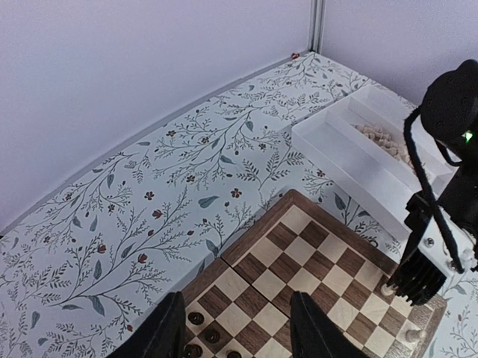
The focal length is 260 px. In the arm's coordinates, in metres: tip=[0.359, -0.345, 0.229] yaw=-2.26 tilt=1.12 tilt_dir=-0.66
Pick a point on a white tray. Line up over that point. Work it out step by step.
White tray: pixel (379, 182)
Where the gripper would land: (246, 331)
Gap right in the image ≈ 0.225 m
Gap up in the image ≈ 0.211 m
Image right, in the arm's axes = (cos(yaw), sin(yaw)) = (cos(-2.26), sin(-2.26)) = (-0.636, -0.772)
Image up, in the arm's axes = (-sin(yaw), cos(yaw)) = (0.772, -0.636)
Move = gap right × image right + gap up × image up = 0.225 × (-0.636, -0.772) + 0.211 × (0.772, -0.636) = (0.020, -0.308) m
Target = tip + move = (0.359, -0.345) + (0.020, -0.308) = (0.379, -0.653) m
Length of the move = √(0.020² + (-0.308)²) = 0.309 m
Already lined up (within 0.02 m)? 0.309 ≥ 0.02, so no
